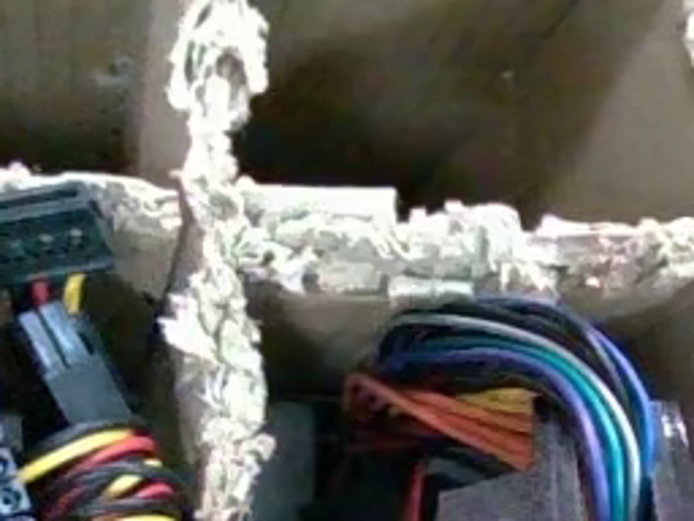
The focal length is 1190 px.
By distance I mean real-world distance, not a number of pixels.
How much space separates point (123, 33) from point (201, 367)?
133mm

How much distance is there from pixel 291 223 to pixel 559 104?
0.396 feet

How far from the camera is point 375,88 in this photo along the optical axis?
0.963ft

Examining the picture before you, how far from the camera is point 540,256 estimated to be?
180mm

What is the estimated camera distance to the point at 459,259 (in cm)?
17.1

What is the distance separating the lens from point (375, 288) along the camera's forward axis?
0.171 m

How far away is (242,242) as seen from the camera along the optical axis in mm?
165

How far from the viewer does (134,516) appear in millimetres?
150

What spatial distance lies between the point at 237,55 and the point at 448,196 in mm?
172

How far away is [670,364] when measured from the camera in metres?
0.201

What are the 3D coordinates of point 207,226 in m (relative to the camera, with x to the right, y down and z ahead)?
(-0.018, -0.004, 0.163)

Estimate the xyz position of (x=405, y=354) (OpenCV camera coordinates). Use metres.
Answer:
(0.009, 0.014, 0.171)

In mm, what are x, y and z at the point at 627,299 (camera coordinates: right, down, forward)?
(46, 6, 190)

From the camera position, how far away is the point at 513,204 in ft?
0.974

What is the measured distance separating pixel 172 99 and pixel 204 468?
0.051 m

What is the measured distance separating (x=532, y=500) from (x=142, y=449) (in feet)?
0.173

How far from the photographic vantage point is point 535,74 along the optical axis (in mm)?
280

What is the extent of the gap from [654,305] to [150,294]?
81mm
